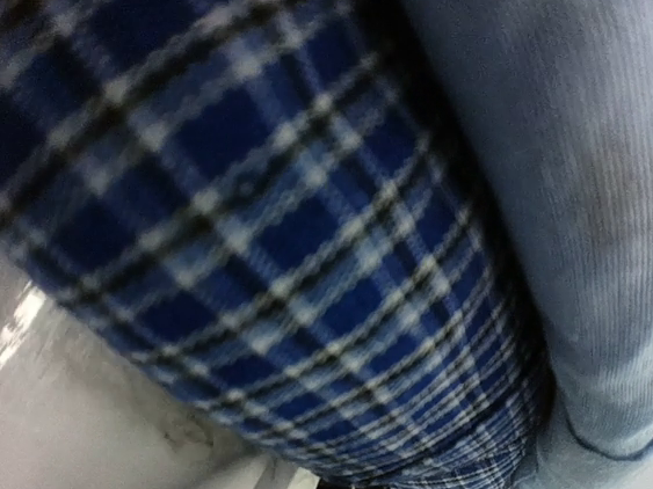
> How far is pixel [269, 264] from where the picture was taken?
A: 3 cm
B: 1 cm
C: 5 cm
C
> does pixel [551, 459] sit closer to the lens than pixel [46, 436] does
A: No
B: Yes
A
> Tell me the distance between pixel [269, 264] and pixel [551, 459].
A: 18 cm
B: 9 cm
B
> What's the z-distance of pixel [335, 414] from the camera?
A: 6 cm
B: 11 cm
A
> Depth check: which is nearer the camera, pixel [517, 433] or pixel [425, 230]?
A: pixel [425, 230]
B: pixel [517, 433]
A
